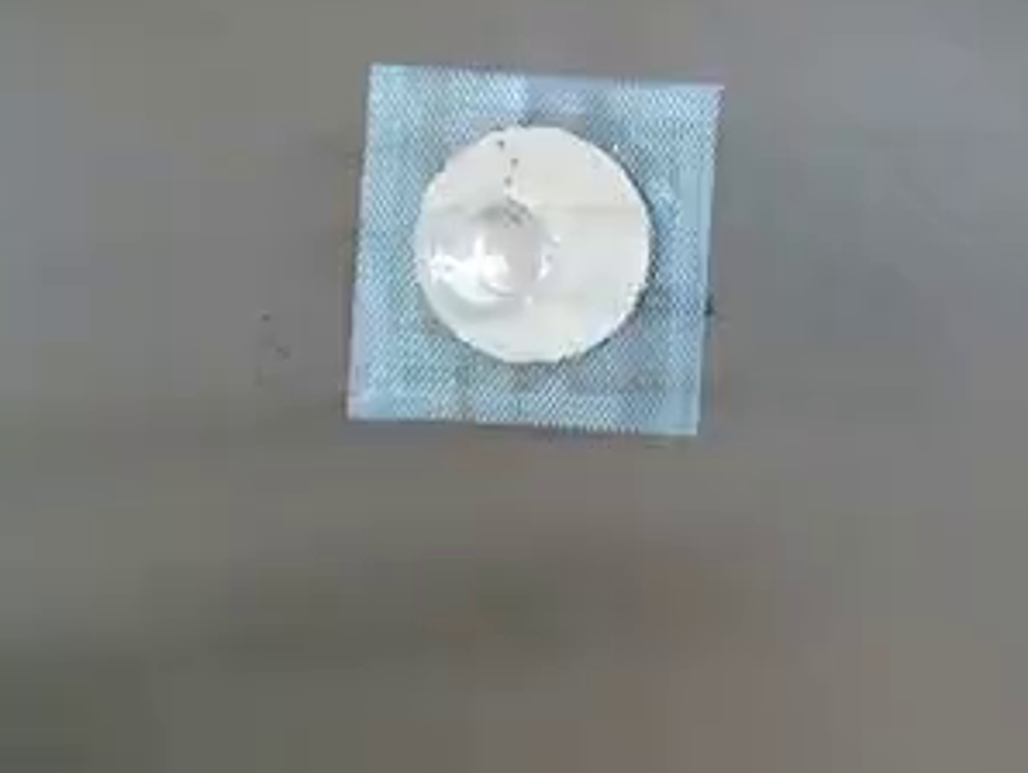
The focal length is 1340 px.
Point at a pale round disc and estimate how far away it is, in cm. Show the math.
Location: (532, 232)
Opposite edges: (415, 246), (650, 246)
Size in the image = 650 - 415 = 235 px
True size ≈ 8.2 cm
Depth = focal length · true size / size in the image = 1340 · 8.2 / 235 = 46.8 cm
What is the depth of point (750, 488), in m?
0.60
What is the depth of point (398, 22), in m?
0.59
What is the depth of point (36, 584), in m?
0.62
